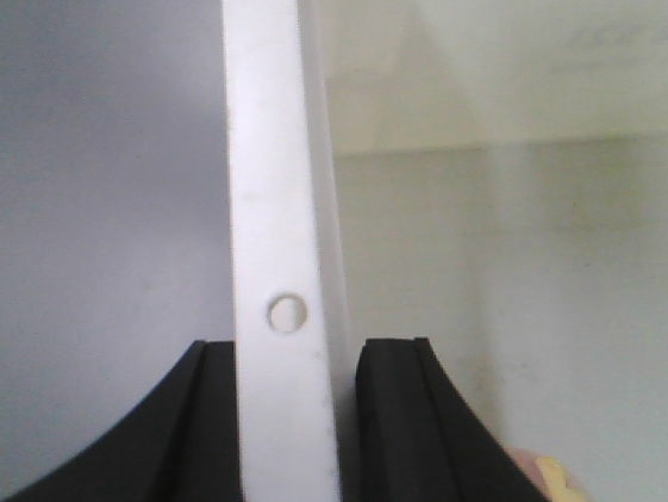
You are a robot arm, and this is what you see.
The image puts point (422, 111) at a depth of 297 mm.
The image puts point (178, 421) at a depth of 86 mm.
The image puts point (592, 29) at a depth of 243 mm.
The image puts point (320, 271) at a depth of 102 mm.
The image puts point (105, 484) at a depth of 72 mm.
The image puts point (245, 472) at a depth of 84 mm.
